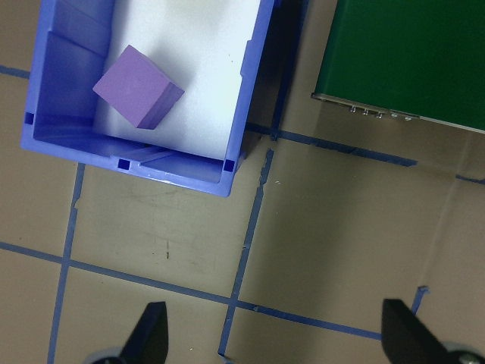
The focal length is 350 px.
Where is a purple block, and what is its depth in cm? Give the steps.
Pixel: (133, 86)
Opposite edges: (111, 66), (166, 113)
Size in pixels = sqrt((166 - 111)**2 + (113 - 66)**2) = 72 px
True size ~ 7.5 cm
Distance = focal length * true size / size in pixels = 350 * 7.5 / 72 = 36.5 cm
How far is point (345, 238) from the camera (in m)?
0.456
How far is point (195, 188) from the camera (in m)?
0.322
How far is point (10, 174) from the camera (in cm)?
47.6
